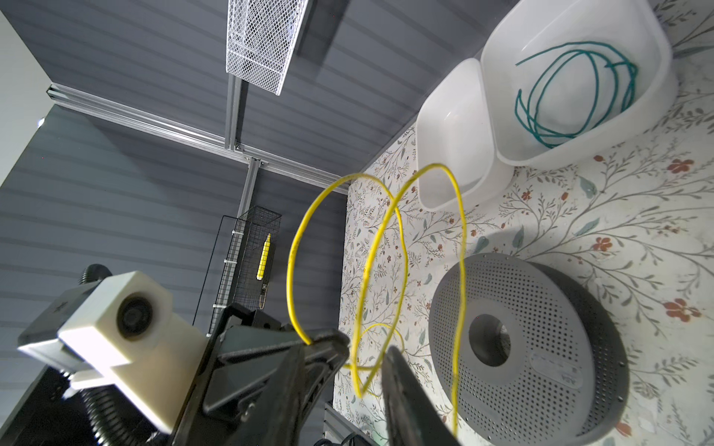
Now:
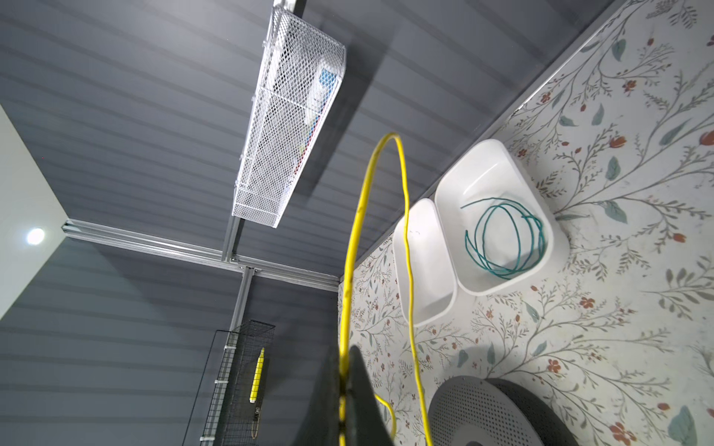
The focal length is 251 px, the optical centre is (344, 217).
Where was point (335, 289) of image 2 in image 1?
[345, 191]
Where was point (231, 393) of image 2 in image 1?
[239, 271]
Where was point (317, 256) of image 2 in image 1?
[327, 151]
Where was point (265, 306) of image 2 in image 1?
[272, 200]
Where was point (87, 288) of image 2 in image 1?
[86, 161]
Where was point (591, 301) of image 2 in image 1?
[688, 163]
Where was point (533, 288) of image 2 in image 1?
[598, 158]
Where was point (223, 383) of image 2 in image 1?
[232, 263]
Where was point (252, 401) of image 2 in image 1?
[259, 279]
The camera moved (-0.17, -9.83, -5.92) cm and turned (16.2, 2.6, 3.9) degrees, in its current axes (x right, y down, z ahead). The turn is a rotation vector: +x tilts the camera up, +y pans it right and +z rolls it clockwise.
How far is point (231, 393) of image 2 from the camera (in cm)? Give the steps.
Same point in image 1: (239, 271)
Lens distortion: small, but non-square pixels can throw off triangulation
Depth by eye ≈ 74.6 cm
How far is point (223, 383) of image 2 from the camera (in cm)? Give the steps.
Same point in image 1: (232, 263)
Lens distortion: small, but non-square pixels can throw off triangulation
Depth by eye ≈ 74.9 cm
